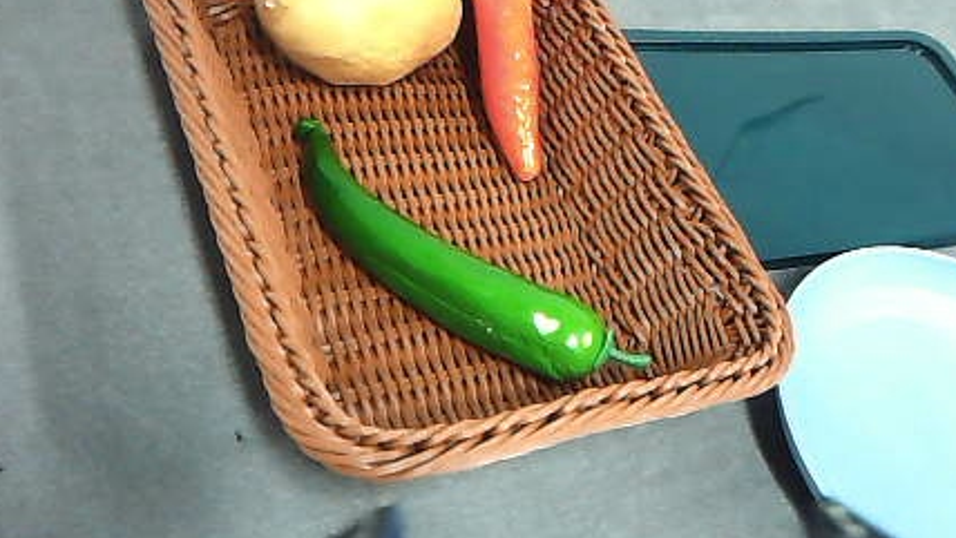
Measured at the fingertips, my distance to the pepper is 25.0 centimetres.
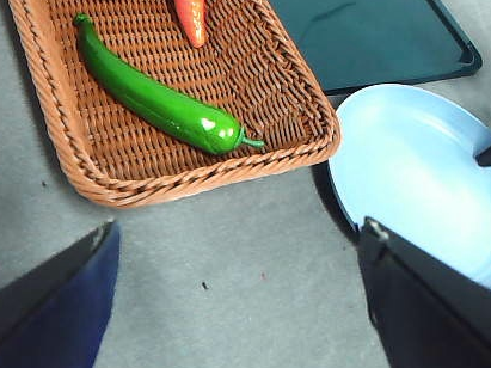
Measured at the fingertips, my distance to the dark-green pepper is 24.9 centimetres.
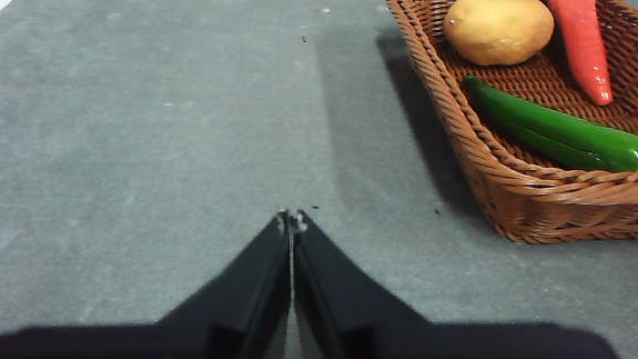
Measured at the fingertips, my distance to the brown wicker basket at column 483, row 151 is 15.5 centimetres.
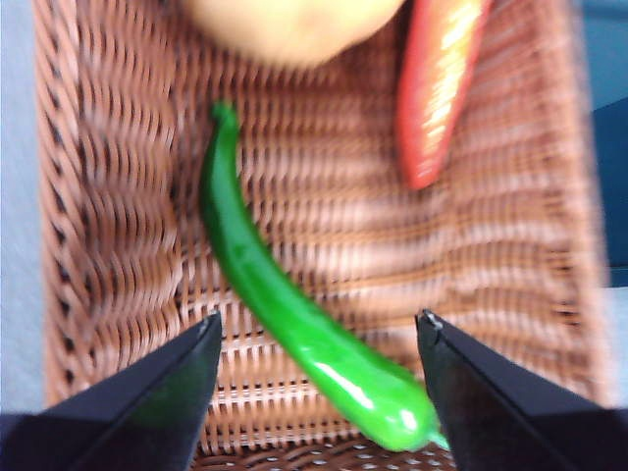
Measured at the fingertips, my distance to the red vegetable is 12.5 centimetres.
